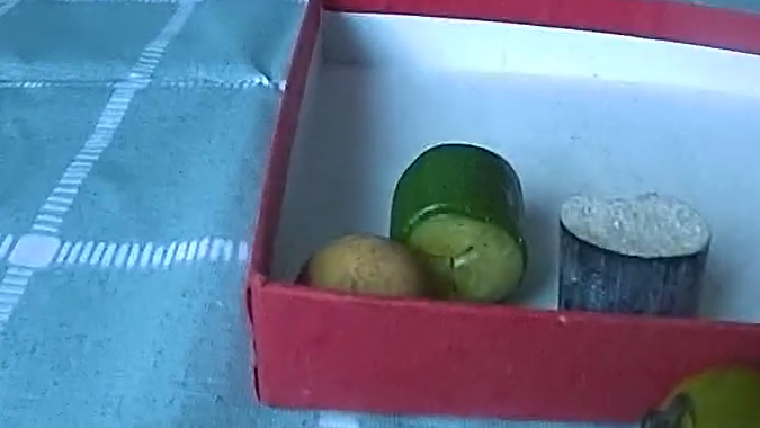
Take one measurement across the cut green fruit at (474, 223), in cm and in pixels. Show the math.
Real span ≈ 3.0 cm
Opposite edges: (391, 223), (520, 223)
Span in pixels = 520 - 391 = 129 px
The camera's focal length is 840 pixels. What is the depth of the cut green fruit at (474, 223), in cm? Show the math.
Depth = focal length · real span / span in pixels = 840 · 3.0 / 129 = 19.5 cm
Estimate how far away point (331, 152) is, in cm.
26.2
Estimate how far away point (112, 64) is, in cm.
32.2
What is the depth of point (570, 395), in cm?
16.7
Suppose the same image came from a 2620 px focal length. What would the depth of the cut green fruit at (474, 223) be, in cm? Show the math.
Depth = focal length · real span / span in pixels = 2620 · 3.0 / 129 = 60.9 cm
